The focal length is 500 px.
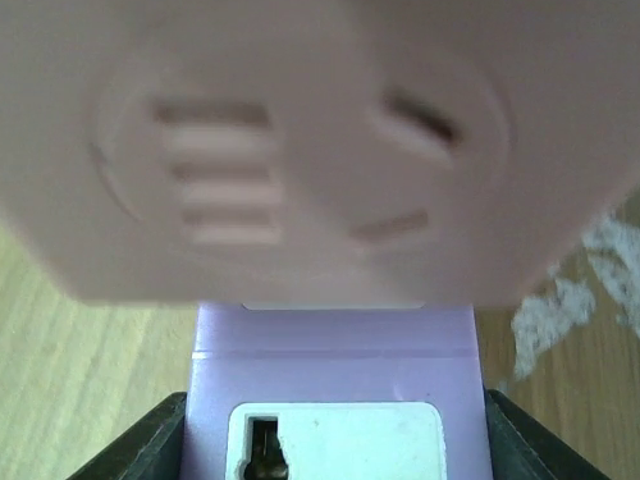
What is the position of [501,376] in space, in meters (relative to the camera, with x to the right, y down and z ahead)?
(0.042, 0.032, 0.114)

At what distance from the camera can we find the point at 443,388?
8.0cm

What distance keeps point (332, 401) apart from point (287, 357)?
10mm

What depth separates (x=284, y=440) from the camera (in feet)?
0.251

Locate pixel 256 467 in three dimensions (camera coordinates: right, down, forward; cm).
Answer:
(-1.0, 3.5, 7.7)

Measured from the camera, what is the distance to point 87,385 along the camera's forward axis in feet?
0.371

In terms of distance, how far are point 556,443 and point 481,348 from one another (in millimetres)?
49

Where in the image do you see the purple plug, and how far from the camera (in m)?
(337, 356), 0.082 m

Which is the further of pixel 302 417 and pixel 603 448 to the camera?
pixel 603 448

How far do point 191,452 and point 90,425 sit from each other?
2.14 inches

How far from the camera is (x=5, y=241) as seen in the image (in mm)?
130

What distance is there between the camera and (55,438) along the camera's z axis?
108 millimetres

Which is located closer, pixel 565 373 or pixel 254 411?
pixel 254 411

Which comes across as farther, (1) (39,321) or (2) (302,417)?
(1) (39,321)

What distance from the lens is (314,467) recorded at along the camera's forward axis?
0.075 metres

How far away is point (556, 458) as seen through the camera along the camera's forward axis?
0.064m

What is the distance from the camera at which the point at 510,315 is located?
0.120m
